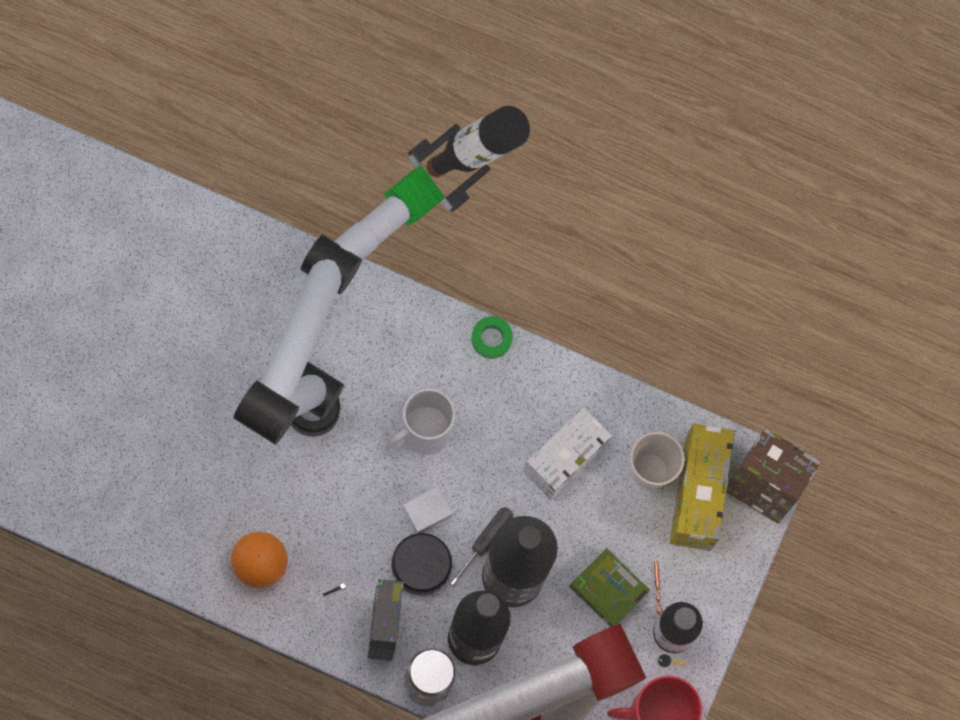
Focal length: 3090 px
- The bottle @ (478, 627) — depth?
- 4.12 metres
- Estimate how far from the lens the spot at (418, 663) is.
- 4.21 metres
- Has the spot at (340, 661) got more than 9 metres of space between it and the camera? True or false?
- false
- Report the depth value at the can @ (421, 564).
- 4.33 metres
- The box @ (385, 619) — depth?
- 4.17 metres
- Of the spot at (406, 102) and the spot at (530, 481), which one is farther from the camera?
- the spot at (406, 102)
